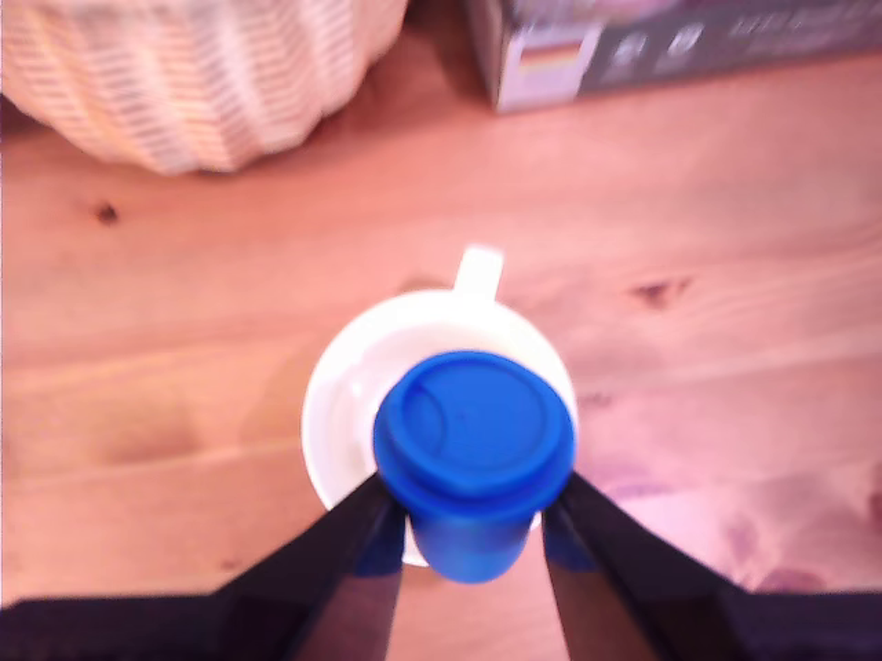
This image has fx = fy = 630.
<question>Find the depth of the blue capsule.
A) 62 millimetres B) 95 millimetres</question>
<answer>B</answer>
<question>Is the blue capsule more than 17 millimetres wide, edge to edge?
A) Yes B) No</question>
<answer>A</answer>
